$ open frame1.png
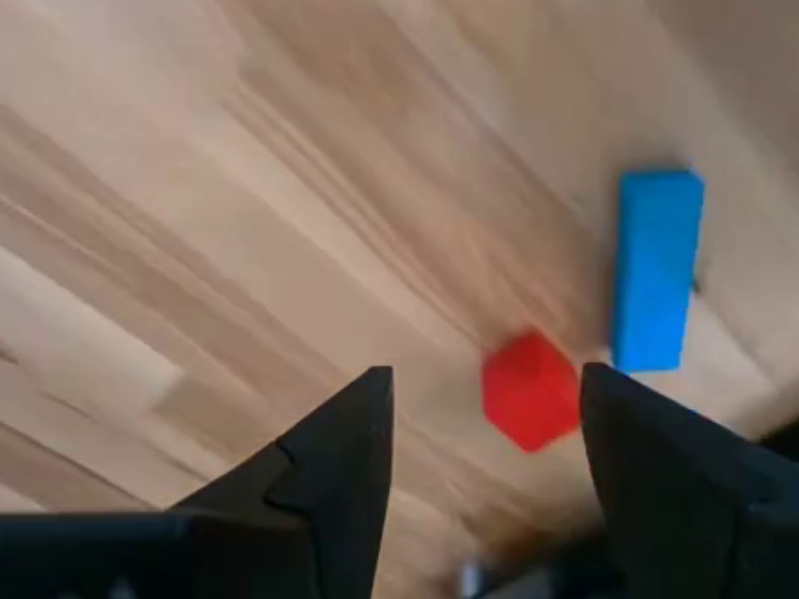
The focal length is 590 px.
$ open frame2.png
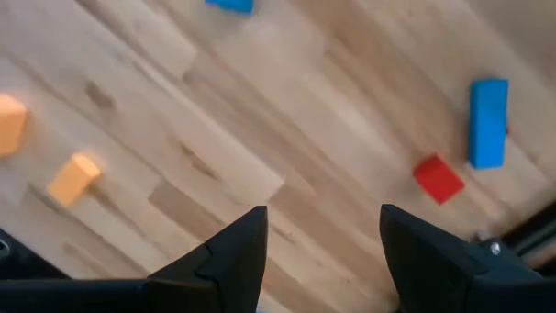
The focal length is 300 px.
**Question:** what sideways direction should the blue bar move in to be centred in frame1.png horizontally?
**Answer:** Left.

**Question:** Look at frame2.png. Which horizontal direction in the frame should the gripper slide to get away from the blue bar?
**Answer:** Left.

